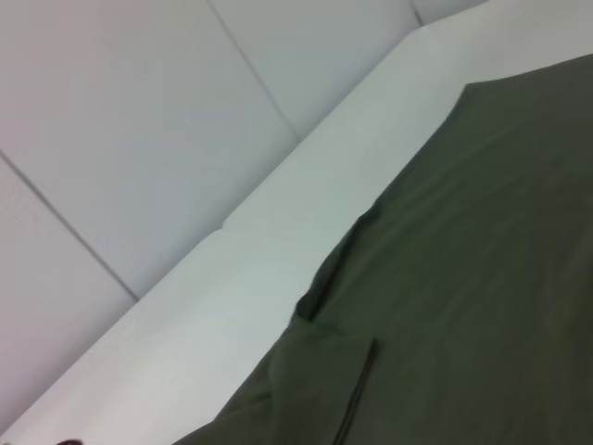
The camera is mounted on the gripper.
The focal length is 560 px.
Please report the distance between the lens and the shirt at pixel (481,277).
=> 16.1 in.
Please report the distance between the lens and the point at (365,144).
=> 30.4 in.
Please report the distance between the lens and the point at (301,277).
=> 22.3 in.
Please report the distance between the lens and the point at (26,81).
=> 27.8 in.
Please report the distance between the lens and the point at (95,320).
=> 30.6 in.
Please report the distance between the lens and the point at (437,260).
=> 17.8 in.
